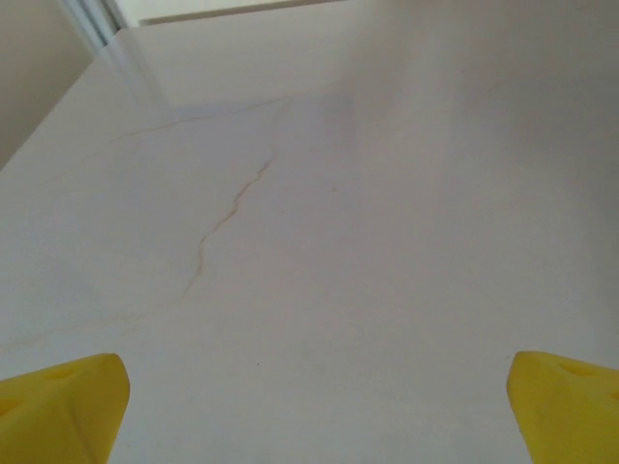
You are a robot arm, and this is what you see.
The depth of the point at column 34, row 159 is 28 cm.
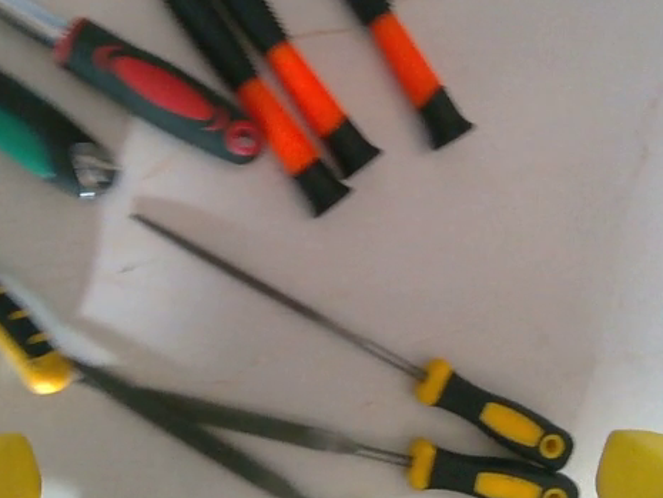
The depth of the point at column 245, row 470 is 19 cm.
